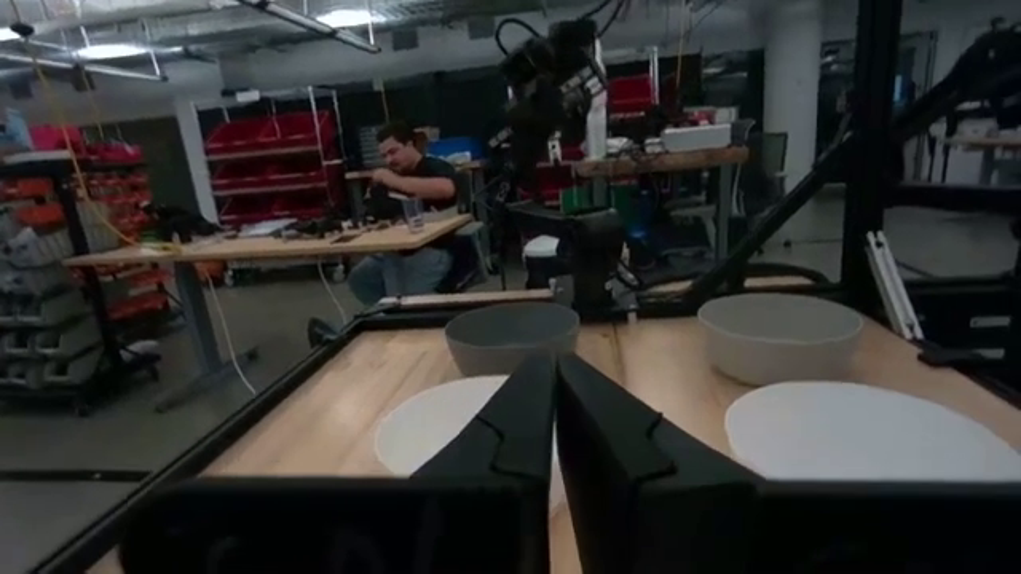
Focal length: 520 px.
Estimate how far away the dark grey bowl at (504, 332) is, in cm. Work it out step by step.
Real size ≈ 15.3 cm
Edges: (451, 352), (578, 318)
Size in the image = √((578 − 451)² + (352 − 318)²) = 131 px
Distance = focal length × real size / size in the image = 520 × 15.3 / 131 = 60.7 cm
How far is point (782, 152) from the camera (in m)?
3.62
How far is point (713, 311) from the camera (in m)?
0.61
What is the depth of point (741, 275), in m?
0.74
